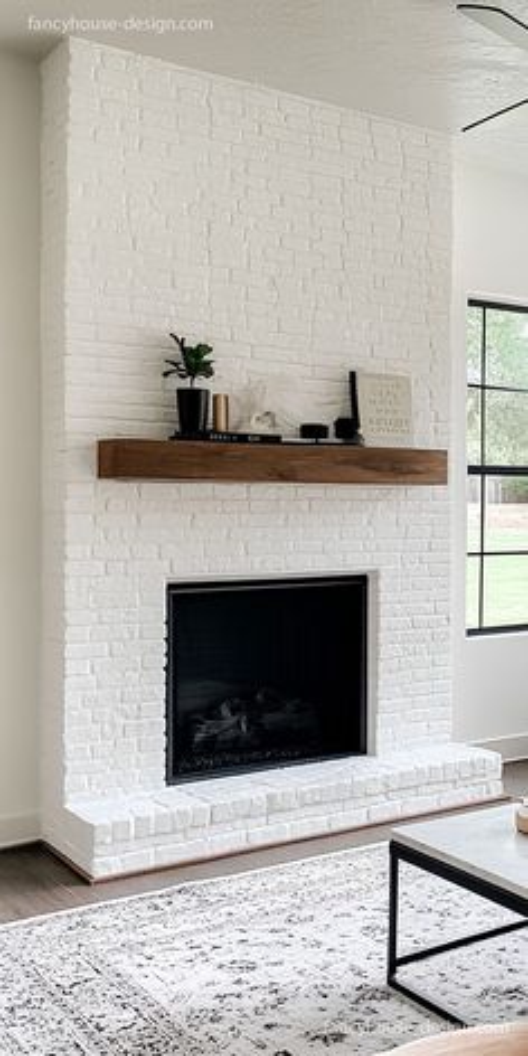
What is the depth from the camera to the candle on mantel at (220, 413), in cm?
399.2
